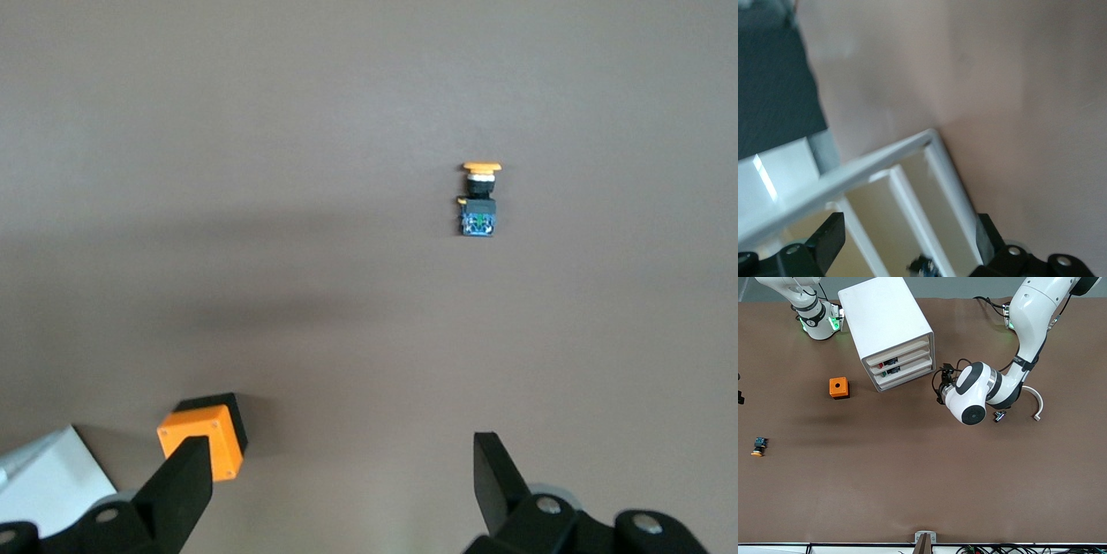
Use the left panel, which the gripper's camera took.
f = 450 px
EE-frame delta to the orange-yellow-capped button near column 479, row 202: Right by 127 mm; up by 104 mm; forward by 319 mm
